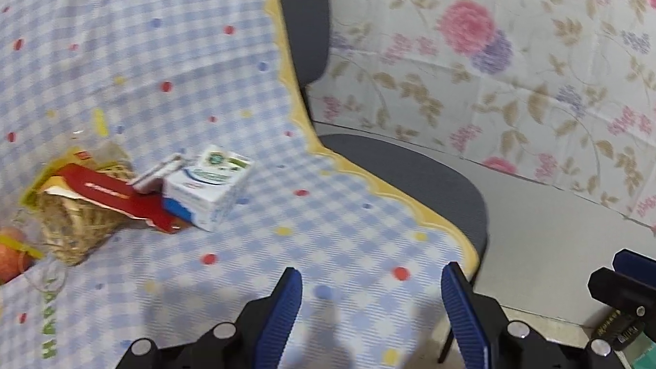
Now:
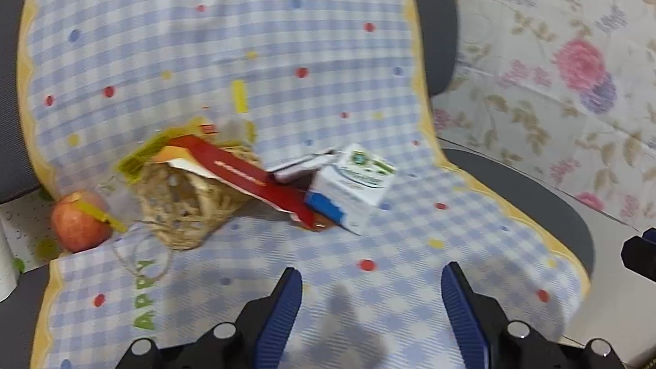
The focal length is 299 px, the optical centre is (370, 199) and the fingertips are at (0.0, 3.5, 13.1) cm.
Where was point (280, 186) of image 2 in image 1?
[143, 197]
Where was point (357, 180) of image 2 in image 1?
[204, 180]
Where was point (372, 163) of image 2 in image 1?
[227, 161]
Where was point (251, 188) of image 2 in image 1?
[112, 203]
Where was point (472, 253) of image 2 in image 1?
[322, 236]
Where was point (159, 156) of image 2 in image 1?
[44, 186]
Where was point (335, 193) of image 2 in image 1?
[180, 195]
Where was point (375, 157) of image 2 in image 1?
[231, 155]
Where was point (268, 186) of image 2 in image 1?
[131, 198]
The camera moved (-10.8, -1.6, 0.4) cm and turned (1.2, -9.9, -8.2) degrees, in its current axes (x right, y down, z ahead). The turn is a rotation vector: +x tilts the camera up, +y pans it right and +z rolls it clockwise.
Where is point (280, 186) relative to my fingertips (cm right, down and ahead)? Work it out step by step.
In image 1: (143, 197)
Lens distortion: too large to triangulate
Depth by eye ≈ 27.8 cm
Right of the camera ≈ -8.6 cm
Down from the camera ≈ -1.2 cm
From the fingertips = (right, down, depth) - fingertips = (-8.6, -1.2, 27.8) - (0.0, 3.5, 13.1) = (-8.6, -4.7, 14.7) cm
If I closed now, would that point be between the fingertips? no
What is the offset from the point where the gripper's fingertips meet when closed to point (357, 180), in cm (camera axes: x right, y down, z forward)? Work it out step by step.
In image 1: (204, 180)
Lens distortion: too large to triangulate
Depth by eye ≈ 30.9 cm
Right of the camera = (x - centre x) × depth / focal length = (357 - 370) × 30.9 / 299 = -1.3 cm
Down from the camera = (y - centre y) × depth / focal length = (180 - 199) × 30.9 / 299 = -2.0 cm
From the fingertips = (right, down, depth) - fingertips = (-1.3, -2.0, 30.9) - (0.0, 3.5, 13.1) = (-1.3, -5.5, 17.8) cm
If I closed now, would that point be between the fingertips? no
